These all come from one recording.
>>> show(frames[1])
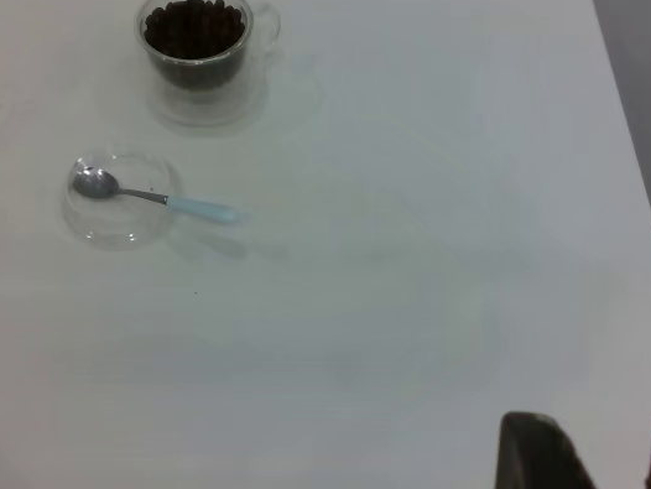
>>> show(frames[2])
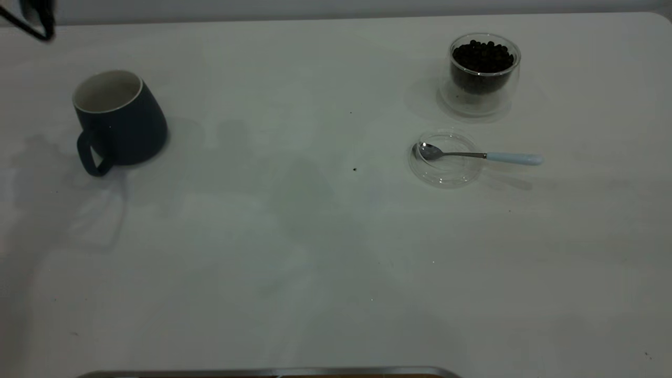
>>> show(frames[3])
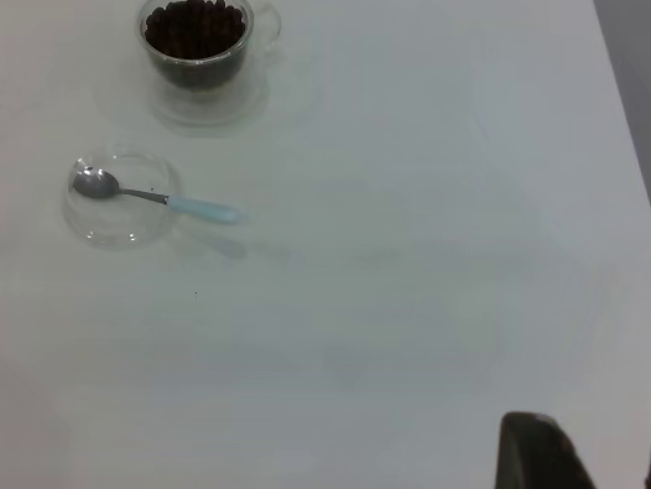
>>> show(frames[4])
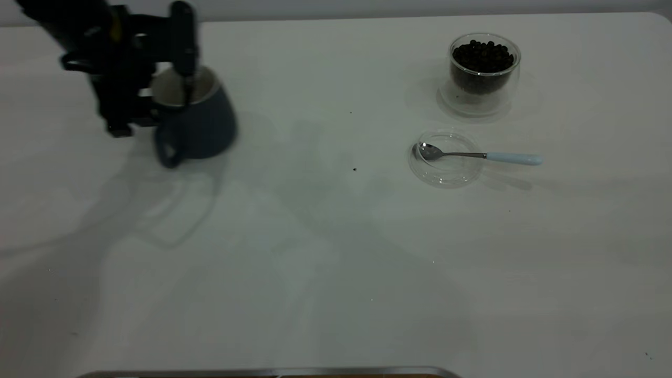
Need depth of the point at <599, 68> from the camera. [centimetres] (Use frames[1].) about 65.6 centimeters
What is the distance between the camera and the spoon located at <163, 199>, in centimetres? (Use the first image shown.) about 56.4 centimeters
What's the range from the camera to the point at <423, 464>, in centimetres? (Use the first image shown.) about 46.5 centimeters
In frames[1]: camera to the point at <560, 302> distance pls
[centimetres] about 53.1 centimeters
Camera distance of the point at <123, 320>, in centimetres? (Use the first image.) about 51.0 centimeters
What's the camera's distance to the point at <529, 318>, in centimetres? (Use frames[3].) about 52.3 centimeters
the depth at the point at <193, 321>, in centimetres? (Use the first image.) about 51.2 centimeters
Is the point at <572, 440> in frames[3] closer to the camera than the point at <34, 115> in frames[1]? yes
